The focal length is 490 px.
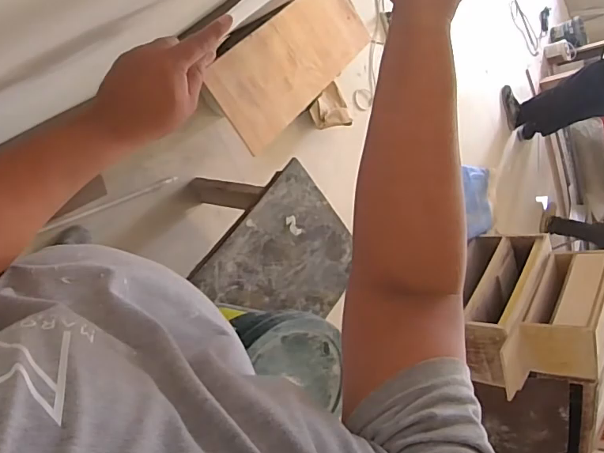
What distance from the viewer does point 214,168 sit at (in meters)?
1.51

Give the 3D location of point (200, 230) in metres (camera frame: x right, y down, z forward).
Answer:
(-0.324, 0.013, 1.527)

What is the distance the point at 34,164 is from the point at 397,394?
32.7 cm

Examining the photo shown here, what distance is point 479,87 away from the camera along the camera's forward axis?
2.58 metres

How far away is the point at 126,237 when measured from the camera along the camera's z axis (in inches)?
56.70

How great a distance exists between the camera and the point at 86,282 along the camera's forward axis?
36.4 cm

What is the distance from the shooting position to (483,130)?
264.2 centimetres

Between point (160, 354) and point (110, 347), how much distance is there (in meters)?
0.04

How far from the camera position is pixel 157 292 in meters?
0.40

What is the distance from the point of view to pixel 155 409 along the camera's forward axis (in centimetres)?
24.6

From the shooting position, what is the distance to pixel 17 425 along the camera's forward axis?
177mm

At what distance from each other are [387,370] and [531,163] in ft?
10.22

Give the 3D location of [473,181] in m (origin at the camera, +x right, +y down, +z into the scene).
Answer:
(0.913, -0.192, 2.432)

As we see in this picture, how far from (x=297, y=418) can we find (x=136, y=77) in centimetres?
30.0

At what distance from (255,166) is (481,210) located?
143.8cm

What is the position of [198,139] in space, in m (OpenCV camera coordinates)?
(-0.334, -0.283, 1.532)

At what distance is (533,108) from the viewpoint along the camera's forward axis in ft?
9.47
